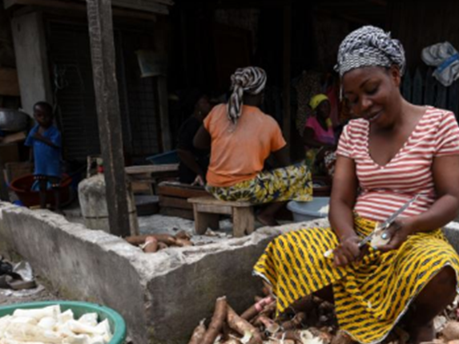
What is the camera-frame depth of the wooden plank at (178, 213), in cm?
569.9
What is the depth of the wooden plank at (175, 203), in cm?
564.3
